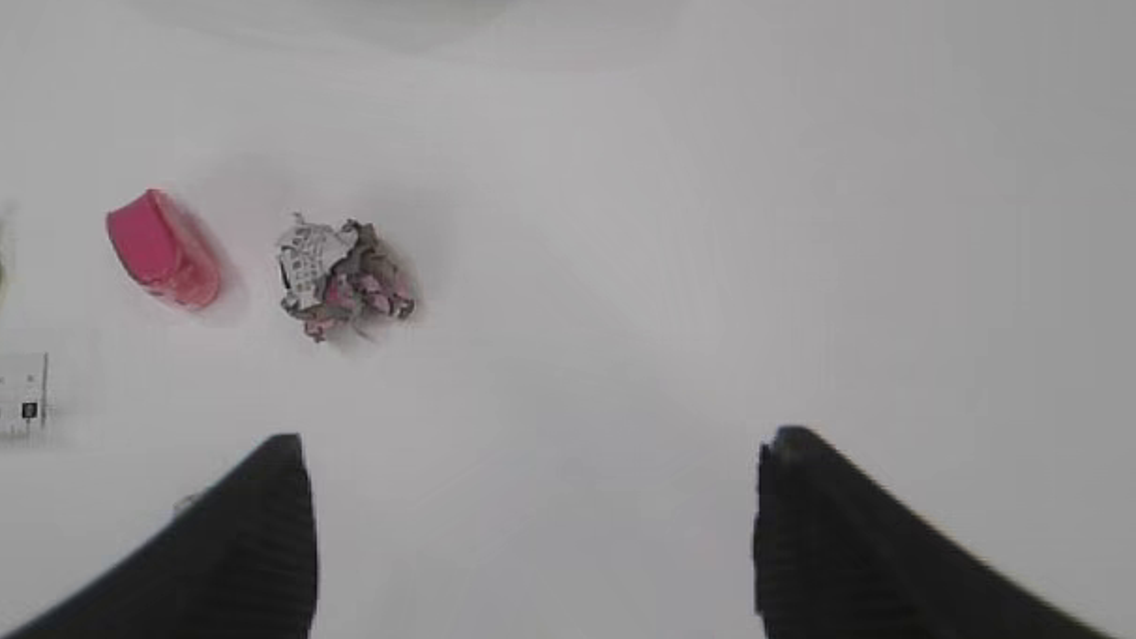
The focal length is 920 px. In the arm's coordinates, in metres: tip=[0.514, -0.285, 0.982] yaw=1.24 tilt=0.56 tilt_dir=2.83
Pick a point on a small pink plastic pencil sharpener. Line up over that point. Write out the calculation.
Small pink plastic pencil sharpener: pixel (164, 252)
Where the gripper would land: (528, 417)
Offset right in the picture ~ -0.115 m
Offset up in the picture ~ 0.054 m
Picture right, in the arm's axes = (cos(yaw), sin(yaw)) = (cos(1.24), sin(1.24)) = (0.325, 0.946)
Picture up, in the arm's axes = (-sin(yaw), cos(yaw)) = (-0.946, 0.325)
Move = offset right * picture right + offset up * picture up = -0.115 * (0.325, 0.946) + 0.054 * (-0.946, 0.325) = (-0.088, -0.091) m
Goal = tip + move = (0.514, -0.285) + (-0.088, -0.091) = (0.426, -0.376) m
Length of the move = sqrt((-0.088)**2 + (-0.091)**2) = 0.127 m
Lined up already (within 0.02 m)? 0.127 >= 0.02, so no
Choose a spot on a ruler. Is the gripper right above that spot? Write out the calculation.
Ruler: pixel (0, 401)
Where the gripper would land: (528, 417)
Offset right in the picture ~ -0.175 m
Offset up in the picture ~ 0.007 m
Picture right, in the arm's axes = (cos(yaw), sin(yaw)) = (cos(1.24), sin(1.24)) = (0.325, 0.946)
Picture up, in the arm's axes = (-sin(yaw), cos(yaw)) = (-0.946, 0.325)
Move = offset right * picture right + offset up * picture up = -0.175 * (0.325, 0.946) + 0.007 * (-0.946, 0.325) = (-0.063, -0.163) m
Goal = tip + move = (0.514, -0.285) + (-0.063, -0.163) = (0.451, -0.448) m
Length of the move = sqrt((-0.063)**2 + (-0.163)**2) = 0.175 m
Lined up (within 0.02 m)? 0.175 >= 0.02, so no
